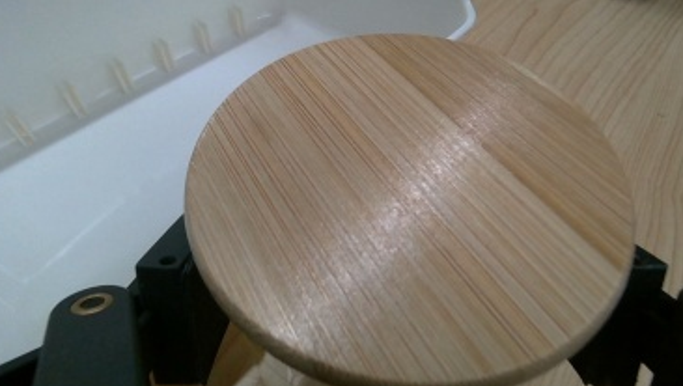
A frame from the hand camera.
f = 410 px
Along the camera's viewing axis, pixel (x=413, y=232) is 6.5 cm out.
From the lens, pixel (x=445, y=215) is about 6.7 cm away.
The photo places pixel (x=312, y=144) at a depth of 7.7 cm.
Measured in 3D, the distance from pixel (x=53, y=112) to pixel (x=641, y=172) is 27.8 cm.
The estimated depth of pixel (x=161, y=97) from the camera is 21.1 cm.
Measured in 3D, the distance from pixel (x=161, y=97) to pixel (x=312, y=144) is 16.6 cm.
